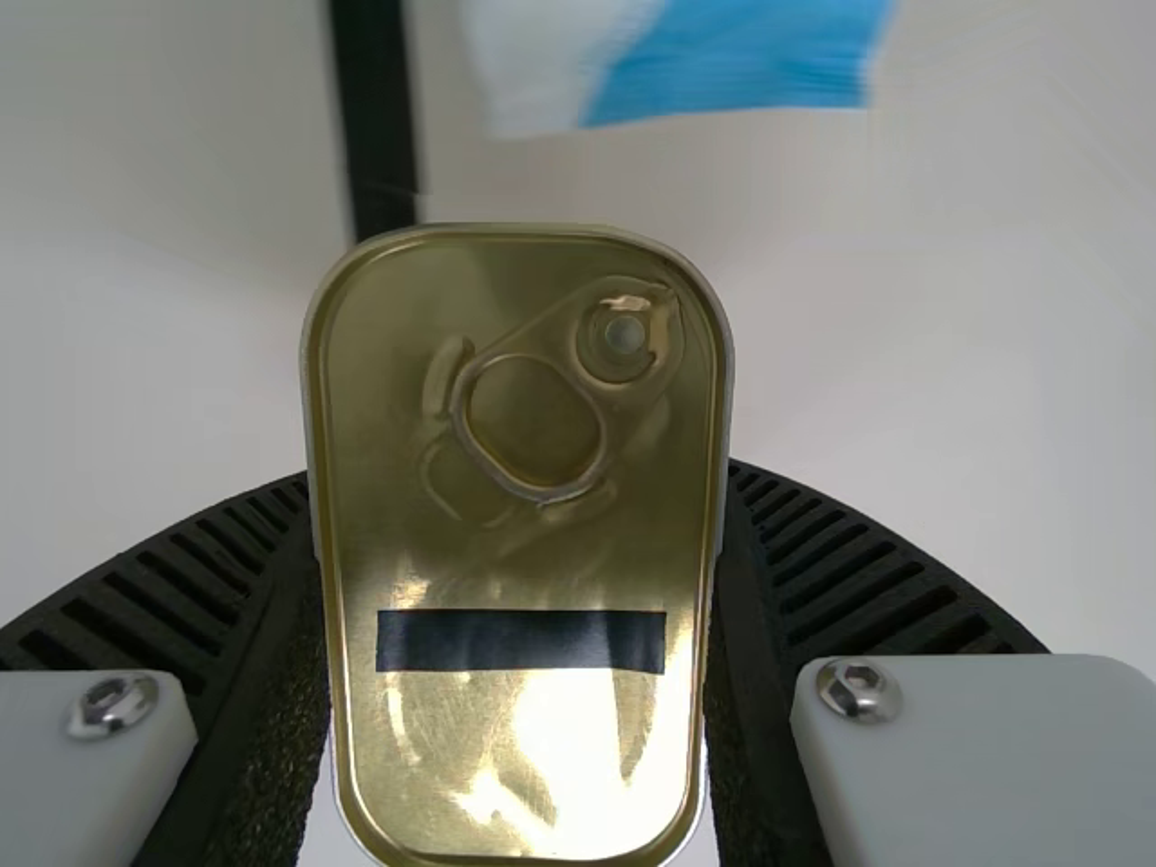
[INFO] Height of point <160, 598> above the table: 4 inches.
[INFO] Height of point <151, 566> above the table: 4 inches.
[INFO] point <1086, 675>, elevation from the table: 5 inches.
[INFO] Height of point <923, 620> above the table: 5 inches.
